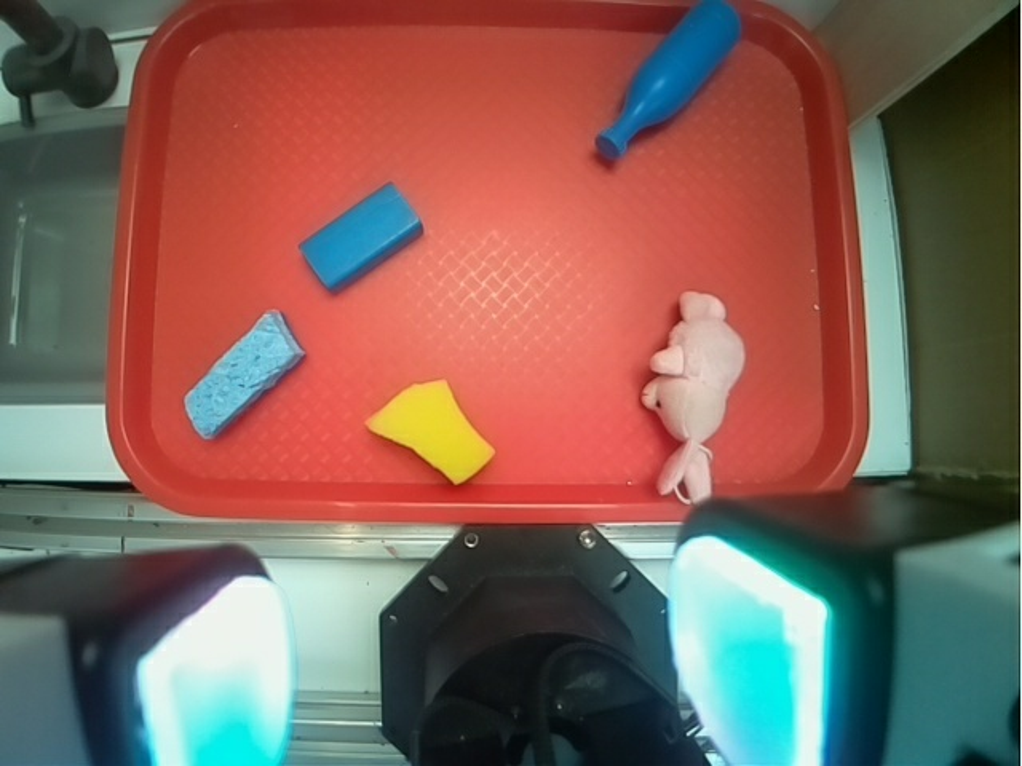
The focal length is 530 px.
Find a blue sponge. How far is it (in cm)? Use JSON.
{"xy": [243, 374], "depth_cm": 26.9}
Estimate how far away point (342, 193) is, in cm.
29.1
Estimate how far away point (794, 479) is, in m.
0.281
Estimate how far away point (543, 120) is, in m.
0.294
